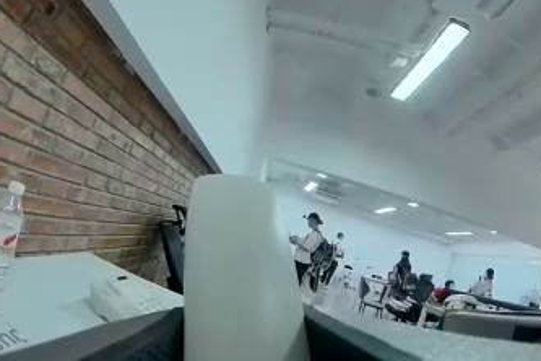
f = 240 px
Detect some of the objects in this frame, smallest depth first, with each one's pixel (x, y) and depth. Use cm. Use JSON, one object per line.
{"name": "office chair", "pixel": [171, 233], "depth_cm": 130.6}
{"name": "ceiling light", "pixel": [428, 67], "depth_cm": 180.5}
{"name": "office chair", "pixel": [424, 287], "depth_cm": 337.3}

